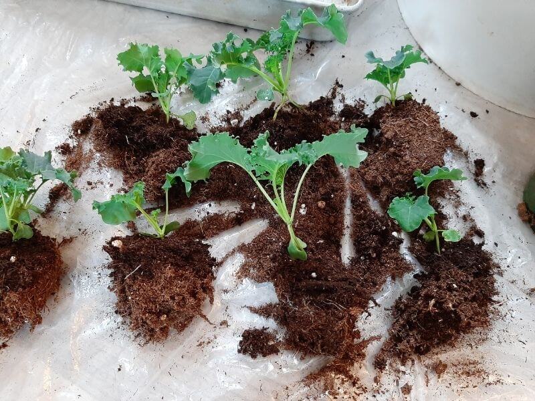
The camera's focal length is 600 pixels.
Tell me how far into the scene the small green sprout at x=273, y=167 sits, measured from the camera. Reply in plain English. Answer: Measured from the camera, the small green sprout at x=273, y=167 is 13.3in away.
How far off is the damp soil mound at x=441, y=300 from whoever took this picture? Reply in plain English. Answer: In this image, the depth of the damp soil mound at x=441, y=300 is roughly 14.1in.
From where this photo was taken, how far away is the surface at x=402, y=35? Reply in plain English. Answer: From where the picture was taken, the surface at x=402, y=35 is about 17.1in away.
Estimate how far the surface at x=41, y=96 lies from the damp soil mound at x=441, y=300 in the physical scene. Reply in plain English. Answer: Between the damp soil mound at x=441, y=300 and the surface at x=41, y=96, the distance is 11.8in.
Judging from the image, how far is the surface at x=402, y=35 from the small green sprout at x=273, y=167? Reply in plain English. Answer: Going straight from the surface at x=402, y=35 to the small green sprout at x=273, y=167 covers 6.6in.
